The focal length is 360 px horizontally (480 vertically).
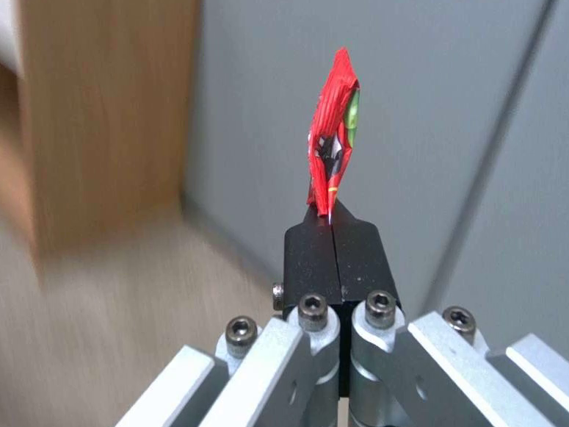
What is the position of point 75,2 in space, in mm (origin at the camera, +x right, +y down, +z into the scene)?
(-290, -220, 499)

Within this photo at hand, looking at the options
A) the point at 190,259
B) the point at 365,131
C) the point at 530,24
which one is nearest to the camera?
the point at 530,24

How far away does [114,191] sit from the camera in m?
0.650

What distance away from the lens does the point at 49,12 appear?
47.7cm

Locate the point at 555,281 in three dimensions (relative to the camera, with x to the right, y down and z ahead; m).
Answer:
(0.337, 0.063, 0.431)

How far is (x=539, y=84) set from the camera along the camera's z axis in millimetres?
402

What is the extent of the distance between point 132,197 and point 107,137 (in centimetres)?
11.1

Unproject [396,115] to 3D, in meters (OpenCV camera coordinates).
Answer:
(0.162, -0.106, 0.507)

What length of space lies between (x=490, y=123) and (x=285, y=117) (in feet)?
1.053

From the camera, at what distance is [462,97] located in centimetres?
45.2

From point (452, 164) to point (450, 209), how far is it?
4.6 cm

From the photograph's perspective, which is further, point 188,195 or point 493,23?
point 188,195

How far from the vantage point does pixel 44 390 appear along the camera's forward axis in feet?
1.683

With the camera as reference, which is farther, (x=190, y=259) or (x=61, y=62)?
(x=190, y=259)

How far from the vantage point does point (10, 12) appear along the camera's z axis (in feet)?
1.564

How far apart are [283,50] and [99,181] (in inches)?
13.96

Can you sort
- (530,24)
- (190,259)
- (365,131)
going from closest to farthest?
(530,24) < (365,131) < (190,259)

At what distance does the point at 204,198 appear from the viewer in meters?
0.796

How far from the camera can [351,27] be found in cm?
52.5

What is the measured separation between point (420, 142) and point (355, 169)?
0.347ft

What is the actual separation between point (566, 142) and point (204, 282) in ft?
2.055

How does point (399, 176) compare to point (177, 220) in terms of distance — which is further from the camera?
point (177, 220)

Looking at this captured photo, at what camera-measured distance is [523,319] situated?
464mm
